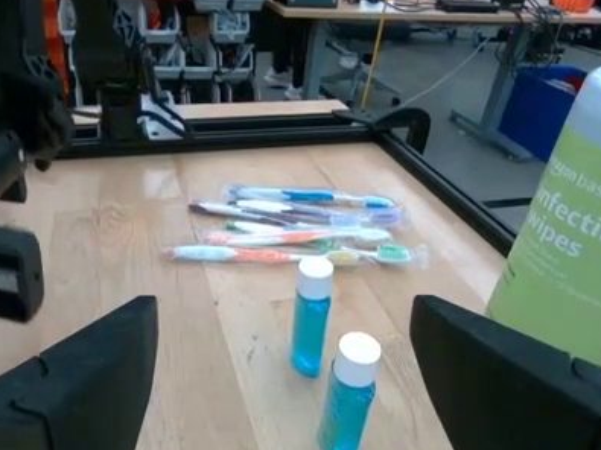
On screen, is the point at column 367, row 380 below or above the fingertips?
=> In the photo, the point at column 367, row 380 is below the fingertips.
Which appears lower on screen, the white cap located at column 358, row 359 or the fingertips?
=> The white cap located at column 358, row 359 is lower in the photo.
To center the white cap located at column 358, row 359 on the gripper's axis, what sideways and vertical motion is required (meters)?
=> The gripper should go 0.055 meters right and 0.099 meters down.
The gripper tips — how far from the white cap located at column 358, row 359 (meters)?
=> 0.167 meters in a straight line.
